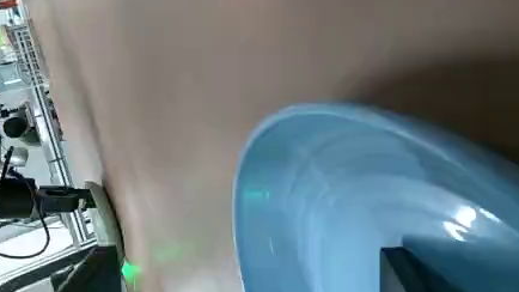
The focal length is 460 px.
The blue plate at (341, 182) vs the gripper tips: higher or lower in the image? The blue plate at (341, 182) is higher in the image.
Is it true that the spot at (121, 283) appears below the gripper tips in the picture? Yes.
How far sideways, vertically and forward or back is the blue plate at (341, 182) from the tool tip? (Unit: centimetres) 2.9 cm right, 2.2 cm up and 0.1 cm forward, relative to the hand.
